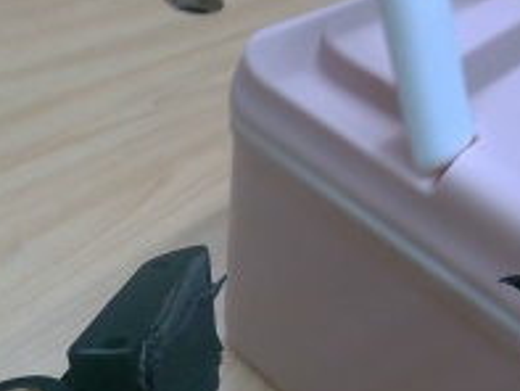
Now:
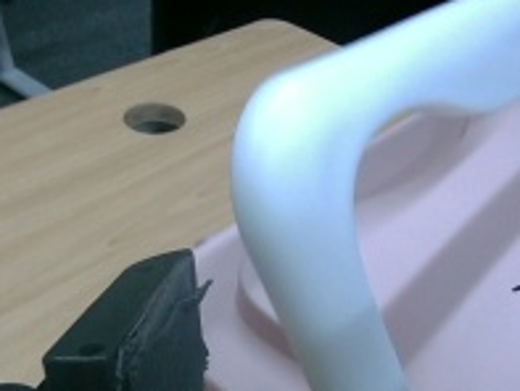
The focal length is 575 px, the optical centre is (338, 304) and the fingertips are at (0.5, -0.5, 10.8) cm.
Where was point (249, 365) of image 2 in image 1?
[325, 100]
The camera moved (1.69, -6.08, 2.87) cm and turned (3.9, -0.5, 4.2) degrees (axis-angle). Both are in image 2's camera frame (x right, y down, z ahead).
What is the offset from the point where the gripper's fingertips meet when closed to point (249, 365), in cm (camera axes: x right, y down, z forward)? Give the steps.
In image 1: (325, 100)
Lens distortion: small
Without the rotation = (325, 100) rotated by (-3.9, 0.5, -4.2) degrees = (317, 144)
Shift in y = 144 - 365 = -221 px
Pixels from centre = 144 - 304 = -160 px
Depth = (focal length * move down - pixels from centre * move ahead) / shift = (575 * (-6.08) - (-160) * 2.87) / (-221) = (-3496 - (-459.2)) / (-221) = -3036.8 / (-221) = 13.7 cm
Right of the camera = (x - centre x) * depth / focal length = (249 - 338) * 13.7 / 575 = -2.1 cm
Down from the camera = (y - centre y) * depth / focal length = (365 - 304) * 13.7 / 575 = 1.5 cm
From the fingertips = (right, down, depth) - fingertips = (-2.1, 1.5, 13.7) - (0.5, -0.5, 10.8) = (-2.6, 2.0, 2.9) cm
Between the fingers? no
